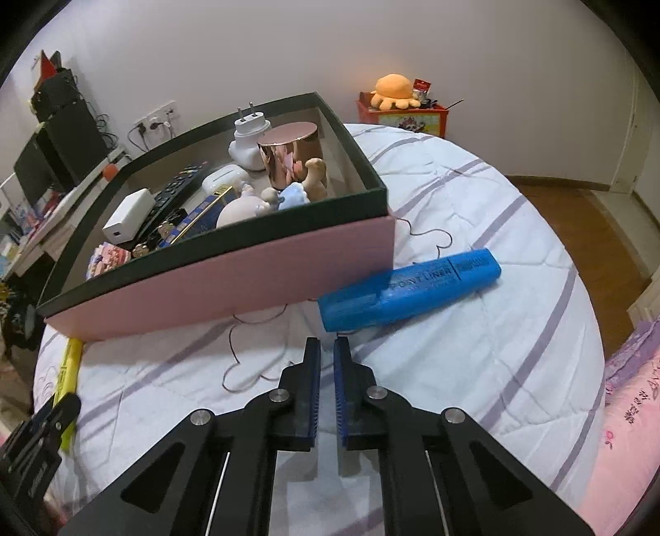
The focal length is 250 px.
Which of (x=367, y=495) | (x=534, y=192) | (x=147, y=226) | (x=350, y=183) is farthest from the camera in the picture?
(x=534, y=192)

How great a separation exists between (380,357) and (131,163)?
0.373 meters

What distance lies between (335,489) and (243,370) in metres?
0.074

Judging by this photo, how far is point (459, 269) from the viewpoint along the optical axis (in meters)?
0.122

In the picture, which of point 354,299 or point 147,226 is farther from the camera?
point 147,226

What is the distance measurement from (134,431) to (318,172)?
198 mm

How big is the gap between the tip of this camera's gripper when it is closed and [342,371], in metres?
0.039

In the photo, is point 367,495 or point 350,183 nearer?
point 367,495

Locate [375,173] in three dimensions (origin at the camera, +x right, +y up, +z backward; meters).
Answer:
(0.022, 0.048, -0.104)

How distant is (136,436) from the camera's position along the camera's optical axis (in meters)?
0.101

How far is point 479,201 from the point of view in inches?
6.50

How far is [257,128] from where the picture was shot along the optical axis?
8.18 inches

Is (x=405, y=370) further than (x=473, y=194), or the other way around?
(x=473, y=194)

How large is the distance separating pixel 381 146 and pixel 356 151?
0.131 m

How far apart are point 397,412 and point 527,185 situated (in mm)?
1974

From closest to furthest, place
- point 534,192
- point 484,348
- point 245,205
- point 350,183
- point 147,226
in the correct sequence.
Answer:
1. point 484,348
2. point 245,205
3. point 350,183
4. point 147,226
5. point 534,192

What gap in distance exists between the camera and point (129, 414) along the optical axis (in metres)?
0.110

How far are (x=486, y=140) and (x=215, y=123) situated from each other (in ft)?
4.695

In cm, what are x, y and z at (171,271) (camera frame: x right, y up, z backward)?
(-7.3, 0.5, -10.6)

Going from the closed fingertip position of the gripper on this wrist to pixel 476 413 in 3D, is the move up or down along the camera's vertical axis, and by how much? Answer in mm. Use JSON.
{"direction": "down", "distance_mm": 22}

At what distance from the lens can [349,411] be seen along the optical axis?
0.072 meters

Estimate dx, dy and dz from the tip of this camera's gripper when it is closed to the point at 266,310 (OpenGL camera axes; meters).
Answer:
(-0.034, 0.021, -0.012)

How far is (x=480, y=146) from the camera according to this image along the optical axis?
1074mm

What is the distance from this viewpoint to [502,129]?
971 mm

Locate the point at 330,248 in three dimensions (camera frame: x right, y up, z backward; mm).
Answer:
(2, 15, -113)

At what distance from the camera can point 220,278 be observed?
11.5 centimetres

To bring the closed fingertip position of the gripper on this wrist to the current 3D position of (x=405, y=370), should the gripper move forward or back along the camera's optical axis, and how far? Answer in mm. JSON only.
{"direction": "back", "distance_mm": 21}
